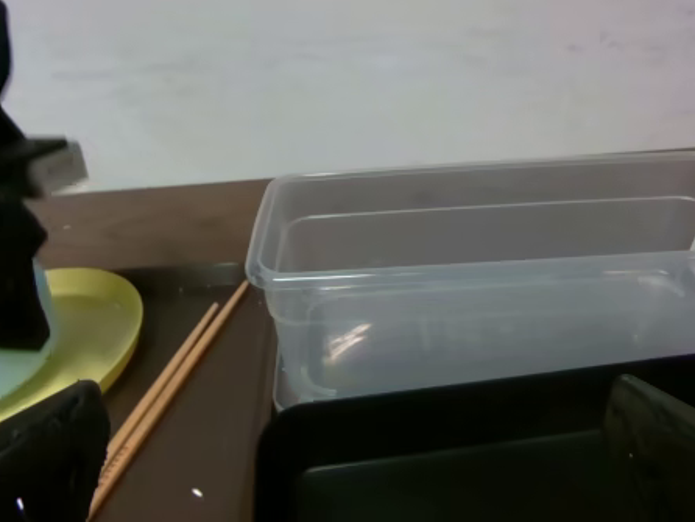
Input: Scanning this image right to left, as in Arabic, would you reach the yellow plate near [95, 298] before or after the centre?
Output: after
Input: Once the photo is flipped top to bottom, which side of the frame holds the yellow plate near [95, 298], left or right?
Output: left
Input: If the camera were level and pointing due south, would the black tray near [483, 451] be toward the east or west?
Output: west
